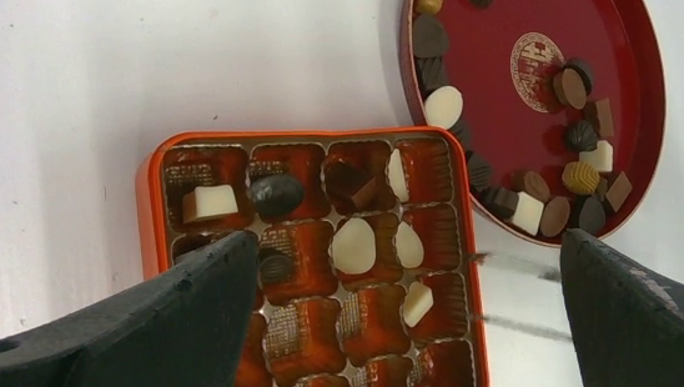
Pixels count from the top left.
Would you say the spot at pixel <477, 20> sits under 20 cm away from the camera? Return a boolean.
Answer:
False
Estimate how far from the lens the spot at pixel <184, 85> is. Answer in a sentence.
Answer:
I'd say 32.4 cm.
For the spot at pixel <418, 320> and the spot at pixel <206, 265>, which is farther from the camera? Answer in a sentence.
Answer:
The spot at pixel <418, 320>, it's more distant.
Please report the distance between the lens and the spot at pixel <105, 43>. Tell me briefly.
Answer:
Approximately 30.8 cm.
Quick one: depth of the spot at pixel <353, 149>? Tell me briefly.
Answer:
Close to 32.1 cm.
